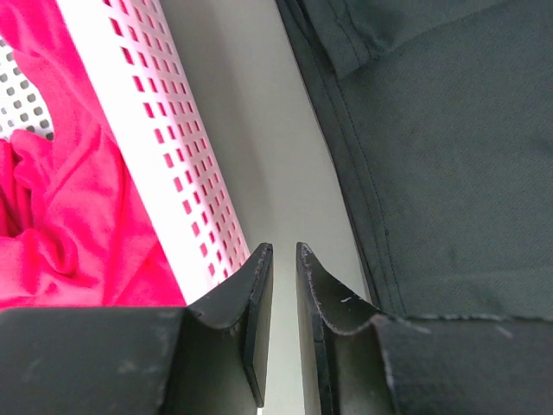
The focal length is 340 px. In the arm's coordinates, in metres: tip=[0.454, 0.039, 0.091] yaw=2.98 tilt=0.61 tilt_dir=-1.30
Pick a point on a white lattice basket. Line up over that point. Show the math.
White lattice basket: pixel (179, 207)
Where the gripper would land: (316, 204)
Error right in the picture ≈ -0.033 m
Error up in the picture ≈ 0.026 m
Picture right, in the arm's axes = (cos(yaw), sin(yaw)) = (cos(2.98), sin(2.98)) = (-0.987, 0.161)
Picture up, in the arm's axes = (-sin(yaw), cos(yaw)) = (-0.161, -0.987)
Move = error right · picture right + error up · picture up = -0.033 · (-0.987, 0.161) + 0.026 · (-0.161, -0.987) = (0.028, -0.031) m
Target = tip + move = (0.454, 0.039) + (0.028, -0.031) = (0.482, 0.008) m
Length of the move = √(0.028² + (-0.031)²) = 0.042 m
Lined up already (within 0.02 m)? 0.042 ≥ 0.02, so no
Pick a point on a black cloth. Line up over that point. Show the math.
Black cloth: pixel (430, 94)
Where the gripper would land: (316, 204)
Error right in the picture ≈ 0.059 m
Error up in the picture ≈ 0.065 m
Picture right, in the arm's axes = (cos(yaw), sin(yaw)) = (cos(2.98), sin(2.98)) = (-0.987, 0.161)
Picture up, in the arm's axes = (-sin(yaw), cos(yaw)) = (-0.161, -0.987)
Move = error right · picture right + error up · picture up = 0.059 · (-0.987, 0.161) + 0.065 · (-0.161, -0.987) = (-0.069, -0.055) m
Target = tip + move = (0.454, 0.039) + (-0.069, -0.055) = (0.385, -0.016) m
Length of the move = √((-0.069)² + (-0.055)²) = 0.088 m
Lined up already (within 0.02 m)? 0.088 ≥ 0.02, so no
